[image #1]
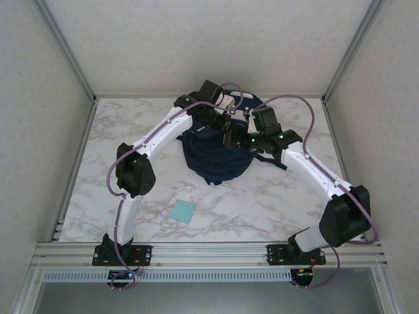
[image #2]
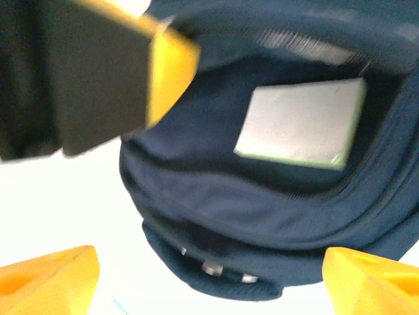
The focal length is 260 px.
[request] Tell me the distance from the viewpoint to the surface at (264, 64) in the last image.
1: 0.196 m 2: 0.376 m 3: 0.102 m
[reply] 1
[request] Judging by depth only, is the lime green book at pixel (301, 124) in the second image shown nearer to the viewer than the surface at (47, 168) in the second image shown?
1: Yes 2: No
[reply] 1
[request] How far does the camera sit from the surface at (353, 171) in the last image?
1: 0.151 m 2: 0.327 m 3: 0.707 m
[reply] 1
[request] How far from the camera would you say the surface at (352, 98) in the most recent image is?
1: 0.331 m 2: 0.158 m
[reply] 2
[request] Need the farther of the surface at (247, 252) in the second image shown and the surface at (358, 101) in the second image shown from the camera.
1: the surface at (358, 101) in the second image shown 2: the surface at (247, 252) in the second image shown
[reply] 2
